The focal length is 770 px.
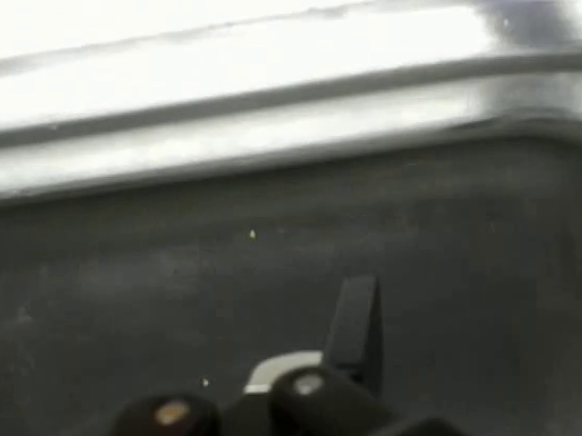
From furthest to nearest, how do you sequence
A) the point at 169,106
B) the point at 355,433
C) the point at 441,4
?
the point at 169,106 > the point at 441,4 > the point at 355,433

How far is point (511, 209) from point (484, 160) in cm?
1.9

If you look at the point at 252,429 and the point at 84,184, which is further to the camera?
the point at 84,184

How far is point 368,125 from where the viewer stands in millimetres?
236

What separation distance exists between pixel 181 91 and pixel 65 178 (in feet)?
0.162

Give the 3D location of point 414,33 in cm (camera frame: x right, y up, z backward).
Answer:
(3.6, 5.4, -22.3)

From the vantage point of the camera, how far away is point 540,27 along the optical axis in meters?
0.216

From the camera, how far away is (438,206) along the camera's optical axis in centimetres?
25.6

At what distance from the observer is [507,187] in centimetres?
23.6

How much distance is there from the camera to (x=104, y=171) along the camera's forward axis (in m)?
0.258

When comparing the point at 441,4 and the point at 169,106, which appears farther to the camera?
the point at 169,106

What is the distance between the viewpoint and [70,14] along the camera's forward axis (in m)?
0.246

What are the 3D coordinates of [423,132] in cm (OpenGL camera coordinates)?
(4.1, 2.7, -23.4)

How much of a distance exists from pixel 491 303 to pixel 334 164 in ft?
0.233

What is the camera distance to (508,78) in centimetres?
22.4

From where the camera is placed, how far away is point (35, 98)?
251 mm

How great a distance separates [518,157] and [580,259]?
4.0 cm

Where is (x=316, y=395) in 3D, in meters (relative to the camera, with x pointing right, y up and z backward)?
(0.004, -0.025, -0.112)

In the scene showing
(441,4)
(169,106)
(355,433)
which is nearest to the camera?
(355,433)

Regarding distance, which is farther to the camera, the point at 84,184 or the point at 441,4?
the point at 84,184

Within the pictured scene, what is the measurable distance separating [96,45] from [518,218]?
0.139 metres

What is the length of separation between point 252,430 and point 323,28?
0.468 feet

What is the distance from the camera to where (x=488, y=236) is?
246 mm
